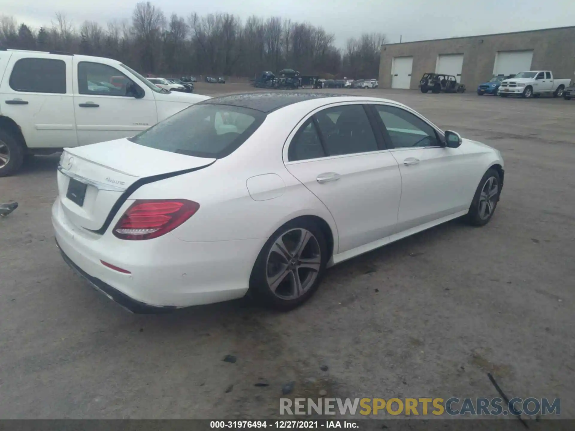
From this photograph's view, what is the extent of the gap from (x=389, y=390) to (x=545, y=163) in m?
8.46

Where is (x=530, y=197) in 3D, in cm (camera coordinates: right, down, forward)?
(363, -27, 671)

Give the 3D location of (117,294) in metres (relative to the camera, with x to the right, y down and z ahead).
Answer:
(-1.05, 0.49, 2.79)

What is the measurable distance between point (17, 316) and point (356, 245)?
267cm

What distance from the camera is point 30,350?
2.89m

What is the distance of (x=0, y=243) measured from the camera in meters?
4.57

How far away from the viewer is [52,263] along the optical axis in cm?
416

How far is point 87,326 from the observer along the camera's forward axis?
10.4 ft

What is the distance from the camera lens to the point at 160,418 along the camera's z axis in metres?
2.37

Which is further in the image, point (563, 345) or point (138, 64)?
point (138, 64)

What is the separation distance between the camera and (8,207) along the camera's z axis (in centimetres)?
511

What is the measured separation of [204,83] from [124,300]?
228 ft

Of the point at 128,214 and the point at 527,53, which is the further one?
the point at 527,53

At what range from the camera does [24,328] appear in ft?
10.3

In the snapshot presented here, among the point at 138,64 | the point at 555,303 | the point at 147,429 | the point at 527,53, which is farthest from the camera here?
the point at 138,64

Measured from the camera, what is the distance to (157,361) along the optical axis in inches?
111

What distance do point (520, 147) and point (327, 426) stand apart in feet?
36.7

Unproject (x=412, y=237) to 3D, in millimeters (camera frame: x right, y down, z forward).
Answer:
(1406, 250, 5035)

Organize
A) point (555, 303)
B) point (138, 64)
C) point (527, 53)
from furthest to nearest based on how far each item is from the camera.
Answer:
point (138, 64), point (527, 53), point (555, 303)

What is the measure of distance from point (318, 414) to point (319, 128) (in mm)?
2152

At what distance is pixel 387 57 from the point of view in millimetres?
57688

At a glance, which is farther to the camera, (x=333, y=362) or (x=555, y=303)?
(x=555, y=303)

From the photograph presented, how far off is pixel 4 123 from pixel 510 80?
35.1 meters
